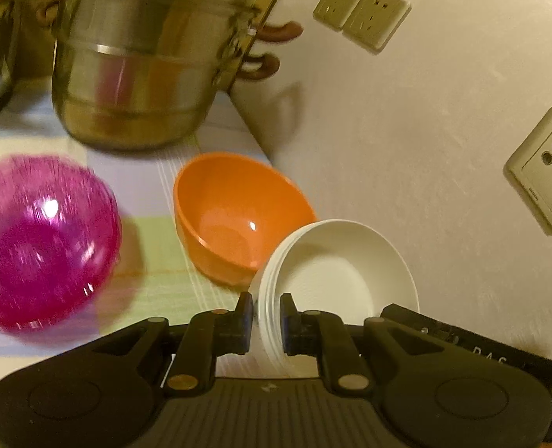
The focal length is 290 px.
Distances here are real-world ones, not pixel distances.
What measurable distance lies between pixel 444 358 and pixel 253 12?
1.273ft

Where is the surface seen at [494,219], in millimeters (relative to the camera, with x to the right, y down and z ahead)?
(218, -5, 229)

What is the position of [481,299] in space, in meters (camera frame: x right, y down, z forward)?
(0.213, 0.078, 0.238)

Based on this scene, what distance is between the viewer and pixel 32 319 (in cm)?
13.8

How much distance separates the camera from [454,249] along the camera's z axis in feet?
0.88

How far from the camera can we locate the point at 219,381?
0.196 feet

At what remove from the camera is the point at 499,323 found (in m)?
0.22

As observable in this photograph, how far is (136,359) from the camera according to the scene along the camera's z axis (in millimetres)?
64

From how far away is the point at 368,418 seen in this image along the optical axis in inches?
1.84

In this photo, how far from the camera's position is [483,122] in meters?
0.23

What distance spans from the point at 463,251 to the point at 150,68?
1.272ft

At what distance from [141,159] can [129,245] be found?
146mm

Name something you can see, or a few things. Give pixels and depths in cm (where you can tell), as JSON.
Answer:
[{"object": "large steel steamer pot", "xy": [151, 67], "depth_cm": 26.3}, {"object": "orange bowl", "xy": [237, 216], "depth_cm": 34.5}, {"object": "pink glass bowl", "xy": [38, 239]}]

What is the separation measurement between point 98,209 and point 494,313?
401 mm

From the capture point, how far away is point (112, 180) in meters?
0.31

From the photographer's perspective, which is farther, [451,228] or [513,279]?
[451,228]

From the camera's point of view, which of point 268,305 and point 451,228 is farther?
point 451,228

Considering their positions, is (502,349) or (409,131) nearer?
(502,349)
